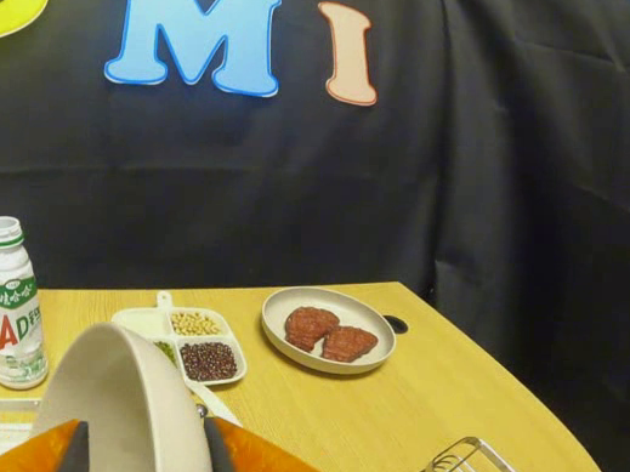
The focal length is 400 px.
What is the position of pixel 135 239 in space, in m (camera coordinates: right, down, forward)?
(-0.333, 0.005, 0.688)

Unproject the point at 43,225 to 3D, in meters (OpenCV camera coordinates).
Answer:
(-0.466, -0.031, 0.574)

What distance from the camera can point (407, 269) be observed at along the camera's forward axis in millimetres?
1110

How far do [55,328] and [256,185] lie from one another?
0.514 meters

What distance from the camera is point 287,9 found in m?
0.732

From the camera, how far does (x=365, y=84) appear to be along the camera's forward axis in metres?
0.906

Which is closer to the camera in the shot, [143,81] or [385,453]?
[385,453]

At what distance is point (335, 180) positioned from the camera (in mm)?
922

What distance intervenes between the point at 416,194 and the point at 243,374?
82.4 cm

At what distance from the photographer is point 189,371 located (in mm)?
401

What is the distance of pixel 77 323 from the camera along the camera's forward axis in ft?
1.402

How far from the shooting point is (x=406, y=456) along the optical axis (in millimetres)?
368

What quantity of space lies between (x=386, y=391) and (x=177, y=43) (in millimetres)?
725

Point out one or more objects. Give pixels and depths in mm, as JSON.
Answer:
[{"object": "worktop", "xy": [399, 411], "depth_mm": 447}]

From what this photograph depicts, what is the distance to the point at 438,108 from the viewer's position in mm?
1039

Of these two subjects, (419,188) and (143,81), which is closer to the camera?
(143,81)

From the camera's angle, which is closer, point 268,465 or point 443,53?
point 268,465

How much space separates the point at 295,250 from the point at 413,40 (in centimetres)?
74.5
